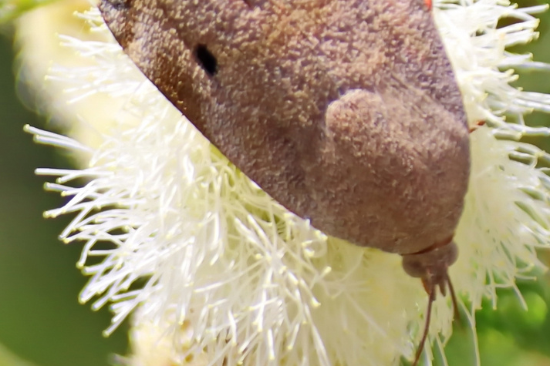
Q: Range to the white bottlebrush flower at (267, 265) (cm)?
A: Around 5 centimetres.
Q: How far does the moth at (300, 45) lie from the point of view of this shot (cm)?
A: Somewhere near 4 centimetres.
